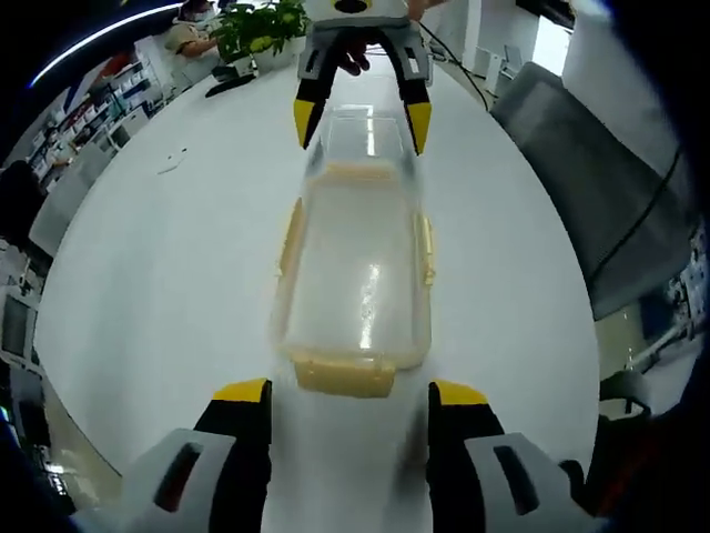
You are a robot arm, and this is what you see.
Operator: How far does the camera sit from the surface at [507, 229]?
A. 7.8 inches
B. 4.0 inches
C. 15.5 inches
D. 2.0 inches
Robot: A
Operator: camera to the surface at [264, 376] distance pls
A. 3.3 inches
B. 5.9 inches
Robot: B
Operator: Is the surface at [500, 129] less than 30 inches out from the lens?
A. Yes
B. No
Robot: A
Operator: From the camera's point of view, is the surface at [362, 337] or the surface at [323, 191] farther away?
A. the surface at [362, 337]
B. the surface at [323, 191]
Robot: B
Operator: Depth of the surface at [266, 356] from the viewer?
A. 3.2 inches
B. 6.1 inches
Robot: B
